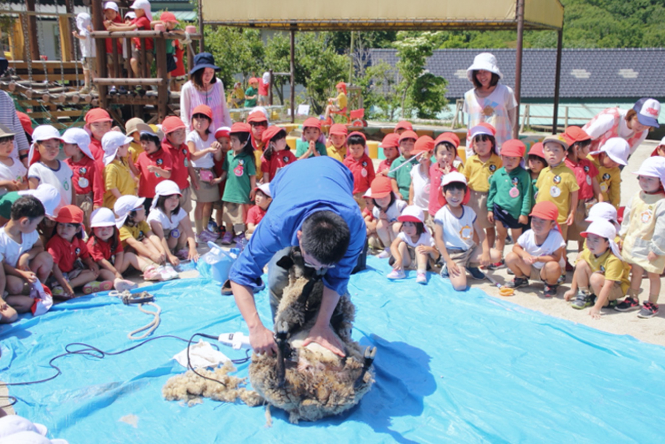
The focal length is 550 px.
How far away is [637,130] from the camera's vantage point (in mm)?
6039

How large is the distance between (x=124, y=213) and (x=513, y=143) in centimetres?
393

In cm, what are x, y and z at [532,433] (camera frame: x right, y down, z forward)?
(113, 120, 312)

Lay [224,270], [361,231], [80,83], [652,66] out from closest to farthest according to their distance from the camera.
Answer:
[361,231] → [224,270] → [80,83] → [652,66]

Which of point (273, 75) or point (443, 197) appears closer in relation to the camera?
point (443, 197)

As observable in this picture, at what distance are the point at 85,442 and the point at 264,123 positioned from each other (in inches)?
184

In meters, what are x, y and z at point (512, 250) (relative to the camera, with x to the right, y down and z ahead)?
(1.73, 0.28, 5.29)

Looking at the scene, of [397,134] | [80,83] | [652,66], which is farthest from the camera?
[652,66]

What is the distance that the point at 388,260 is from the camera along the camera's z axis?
5957 millimetres

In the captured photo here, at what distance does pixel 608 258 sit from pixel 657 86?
28129 mm

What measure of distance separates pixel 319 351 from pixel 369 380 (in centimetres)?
36

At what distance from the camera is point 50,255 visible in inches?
183

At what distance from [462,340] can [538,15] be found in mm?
7949

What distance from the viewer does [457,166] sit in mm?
5887

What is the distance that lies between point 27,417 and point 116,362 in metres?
0.70

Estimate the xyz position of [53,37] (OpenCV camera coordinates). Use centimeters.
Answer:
(-979, -648, 1931)

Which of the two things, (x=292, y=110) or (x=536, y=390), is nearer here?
(x=536, y=390)

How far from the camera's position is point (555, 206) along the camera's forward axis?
16.3ft

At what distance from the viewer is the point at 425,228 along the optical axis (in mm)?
5684

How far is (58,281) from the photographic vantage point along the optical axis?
15.6ft

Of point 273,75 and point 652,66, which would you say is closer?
point 273,75

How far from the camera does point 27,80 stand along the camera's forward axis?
34.8ft

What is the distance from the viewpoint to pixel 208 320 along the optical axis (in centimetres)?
448
